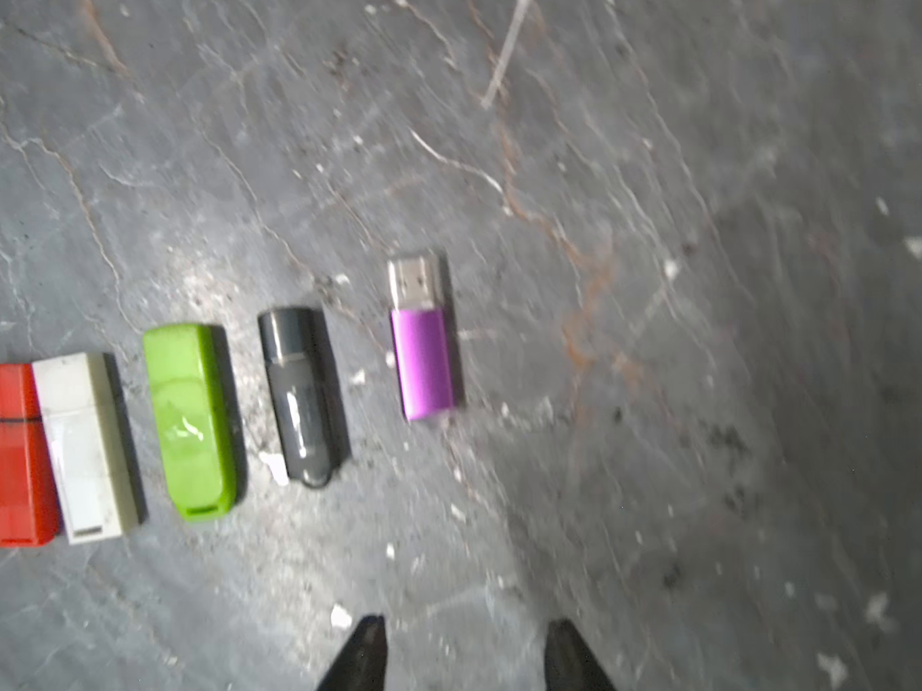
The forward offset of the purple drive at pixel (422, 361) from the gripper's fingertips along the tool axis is 0.071 m.
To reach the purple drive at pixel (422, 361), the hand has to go left.
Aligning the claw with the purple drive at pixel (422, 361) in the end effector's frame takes 0.017 m left and 0.027 m up.
